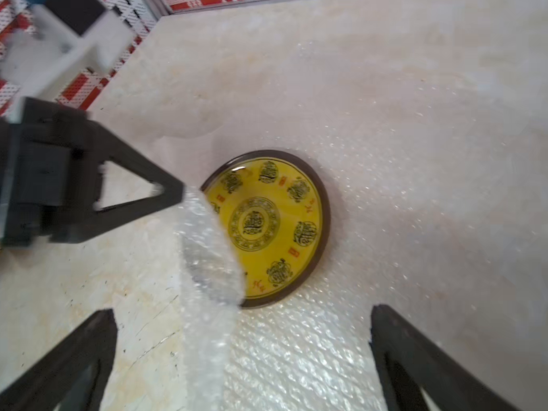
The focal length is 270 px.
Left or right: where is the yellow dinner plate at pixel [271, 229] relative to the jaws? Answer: right
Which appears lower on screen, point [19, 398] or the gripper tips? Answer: point [19, 398]
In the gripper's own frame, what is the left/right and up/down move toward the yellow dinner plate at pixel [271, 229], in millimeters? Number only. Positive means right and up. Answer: [33, -70]
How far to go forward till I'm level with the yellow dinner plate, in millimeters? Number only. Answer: 153
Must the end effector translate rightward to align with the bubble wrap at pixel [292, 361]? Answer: yes
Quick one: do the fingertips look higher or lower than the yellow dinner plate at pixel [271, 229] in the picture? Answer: lower
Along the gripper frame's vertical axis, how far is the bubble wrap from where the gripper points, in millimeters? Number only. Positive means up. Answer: -123
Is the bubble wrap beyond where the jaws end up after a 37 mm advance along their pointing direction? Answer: yes
